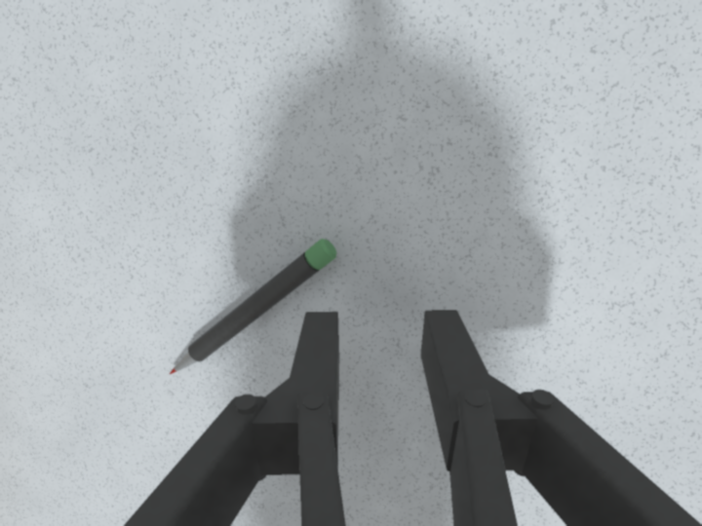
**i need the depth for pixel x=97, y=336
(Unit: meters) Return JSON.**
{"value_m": 0.183}

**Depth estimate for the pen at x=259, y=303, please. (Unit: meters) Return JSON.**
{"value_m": 0.152}

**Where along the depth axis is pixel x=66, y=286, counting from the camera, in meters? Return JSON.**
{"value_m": 0.180}

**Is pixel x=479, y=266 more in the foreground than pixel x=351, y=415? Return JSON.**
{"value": true}

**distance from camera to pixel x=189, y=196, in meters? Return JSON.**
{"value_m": 0.157}

